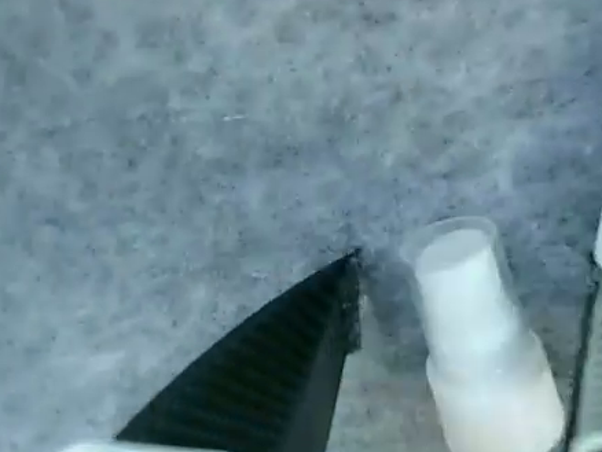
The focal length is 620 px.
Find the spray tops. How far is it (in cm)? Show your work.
Pixel: (484, 360)
Endpoints: (429, 383), (544, 350)
Apparent span = sqrt((544 - 429)^2 + (383 - 350)^2) = 120 px
Actual span: about 2.1 cm
Depth = focal length * actual span / apparent span = 620 * 2.1 / 120 = 10.8 cm
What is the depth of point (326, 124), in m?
0.103
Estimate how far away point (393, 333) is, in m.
0.119
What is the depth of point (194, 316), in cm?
12.0
